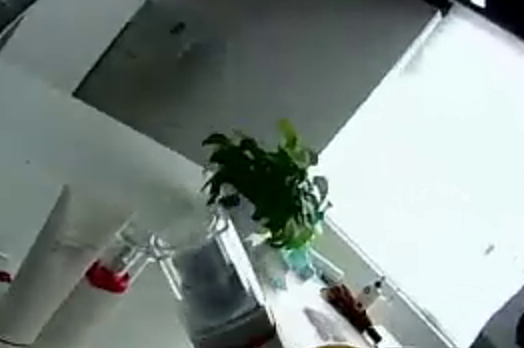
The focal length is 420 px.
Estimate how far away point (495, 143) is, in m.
2.099
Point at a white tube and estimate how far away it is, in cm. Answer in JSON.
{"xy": [41, 283], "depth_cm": 29.1}
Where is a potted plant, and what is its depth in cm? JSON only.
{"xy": [265, 189], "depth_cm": 109.6}
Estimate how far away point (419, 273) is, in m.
2.211
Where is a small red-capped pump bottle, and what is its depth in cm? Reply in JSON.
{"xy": [105, 283], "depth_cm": 32.3}
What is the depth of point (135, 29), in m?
3.799
